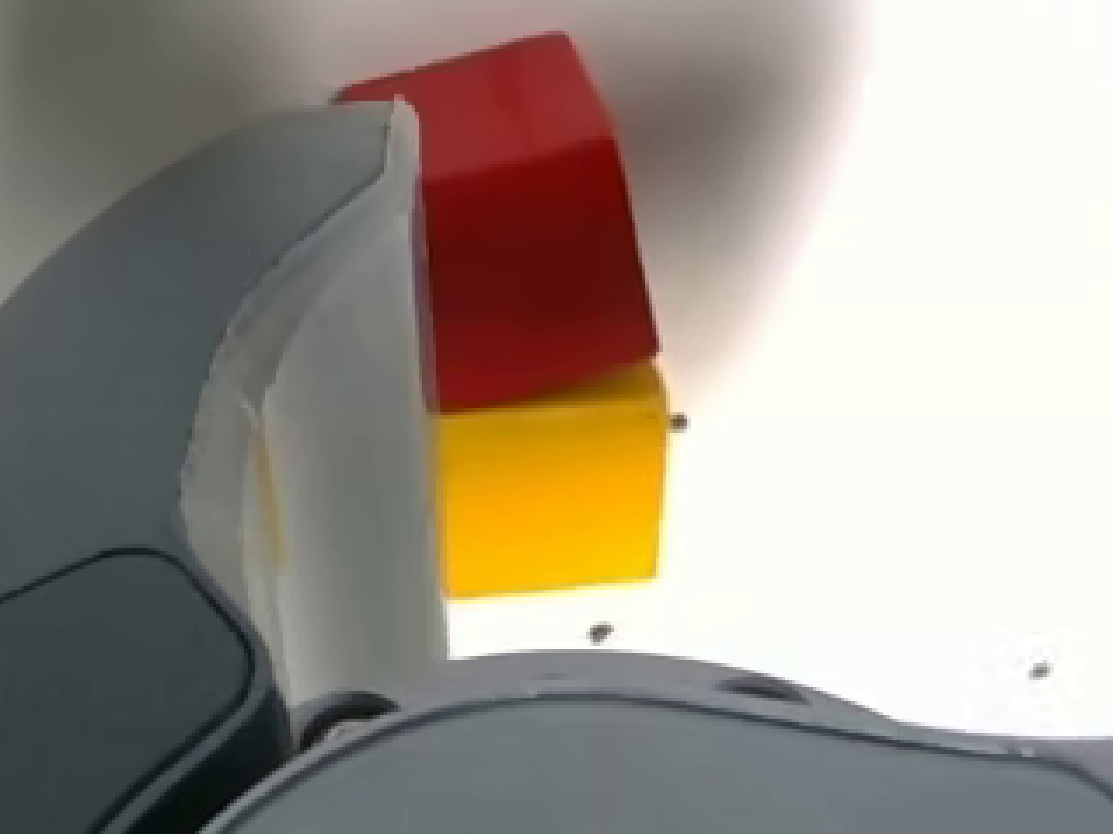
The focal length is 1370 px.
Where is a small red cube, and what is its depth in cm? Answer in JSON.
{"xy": [528, 214], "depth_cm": 19.5}
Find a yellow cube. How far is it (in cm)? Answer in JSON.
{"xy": [553, 483], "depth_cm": 22.0}
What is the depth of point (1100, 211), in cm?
25.1
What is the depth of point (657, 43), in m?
0.228
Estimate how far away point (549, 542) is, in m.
0.226
